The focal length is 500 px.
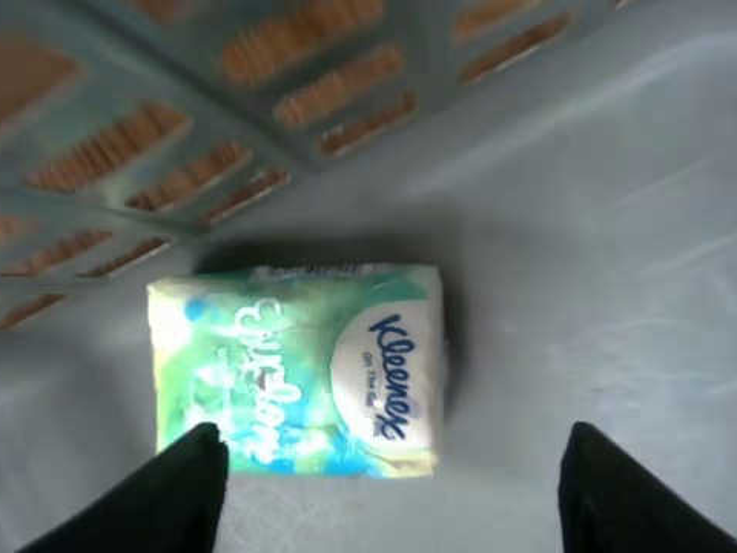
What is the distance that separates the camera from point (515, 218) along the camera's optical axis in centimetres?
12.8

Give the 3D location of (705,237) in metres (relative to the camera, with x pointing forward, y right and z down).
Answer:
(0.119, 0.082, -0.009)

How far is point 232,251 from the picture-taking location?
0.144 metres

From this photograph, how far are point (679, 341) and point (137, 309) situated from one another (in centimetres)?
15.1

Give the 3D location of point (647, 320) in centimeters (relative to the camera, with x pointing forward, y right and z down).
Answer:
(12.4, 7.0, 1.1)

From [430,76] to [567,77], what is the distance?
0.036m

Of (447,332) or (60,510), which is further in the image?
(60,510)

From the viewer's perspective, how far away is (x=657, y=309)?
0.124 m

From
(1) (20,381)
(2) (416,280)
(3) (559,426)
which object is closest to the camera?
(2) (416,280)

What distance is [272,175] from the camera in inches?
5.06

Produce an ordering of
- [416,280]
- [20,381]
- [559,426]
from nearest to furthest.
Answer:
[416,280] → [559,426] → [20,381]

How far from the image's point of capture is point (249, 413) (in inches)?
4.67

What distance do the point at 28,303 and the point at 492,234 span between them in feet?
0.456

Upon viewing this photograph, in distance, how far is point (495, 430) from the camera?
0.444 ft

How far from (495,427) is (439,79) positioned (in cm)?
9.1

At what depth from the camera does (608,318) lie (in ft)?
0.414

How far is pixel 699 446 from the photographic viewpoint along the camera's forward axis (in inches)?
4.92

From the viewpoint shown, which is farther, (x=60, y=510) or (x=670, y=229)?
(x=60, y=510)

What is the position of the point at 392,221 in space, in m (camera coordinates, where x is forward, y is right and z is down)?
(0.134, 0.006, -0.015)

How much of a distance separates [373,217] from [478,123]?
36mm

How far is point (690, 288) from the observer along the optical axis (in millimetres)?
121

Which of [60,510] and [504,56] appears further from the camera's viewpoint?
[60,510]
